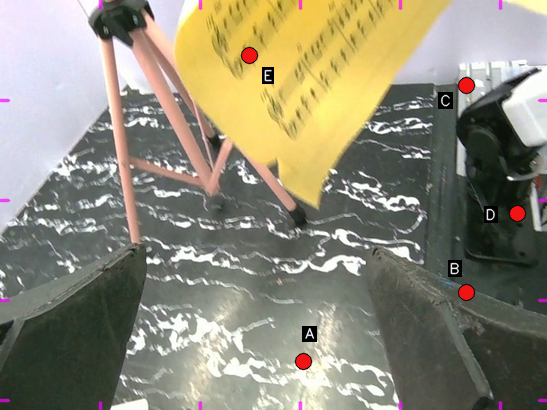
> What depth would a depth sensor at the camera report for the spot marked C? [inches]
24.5 inches
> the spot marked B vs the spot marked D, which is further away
the spot marked D
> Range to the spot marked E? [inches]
6.3 inches
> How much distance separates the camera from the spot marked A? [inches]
15.6 inches
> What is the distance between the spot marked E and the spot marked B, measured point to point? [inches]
4.8 inches
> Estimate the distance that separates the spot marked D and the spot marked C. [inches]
11.0 inches
